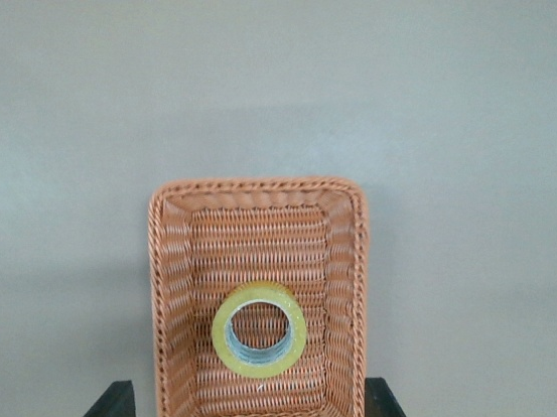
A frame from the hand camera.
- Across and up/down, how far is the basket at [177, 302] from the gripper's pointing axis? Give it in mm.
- Move 104 mm left and 47 mm down.
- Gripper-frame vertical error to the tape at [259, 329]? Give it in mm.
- It's 89 mm down in the gripper's frame.
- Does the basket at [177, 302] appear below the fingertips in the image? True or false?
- False.
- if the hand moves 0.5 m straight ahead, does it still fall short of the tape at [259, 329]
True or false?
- False.
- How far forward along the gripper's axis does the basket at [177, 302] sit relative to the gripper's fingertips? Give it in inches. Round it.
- Around 12 in to go.
